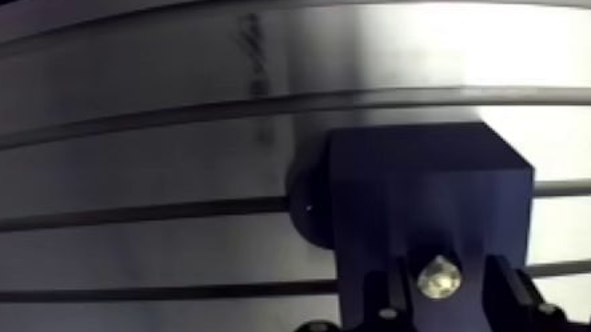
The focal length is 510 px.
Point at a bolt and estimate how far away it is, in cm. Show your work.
Position in the image: (438, 278)
Edge pixels: (424, 295), (454, 265)
Size in the image = √((454 − 424)² + (295 − 265)²) = 42 px
True size ≈ 1.6 cm
Depth = focal length × true size / size in the image = 510 × 1.6 / 42 = 19.4 cm
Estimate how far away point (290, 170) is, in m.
0.247
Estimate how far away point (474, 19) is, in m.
0.218
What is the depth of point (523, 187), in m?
0.178
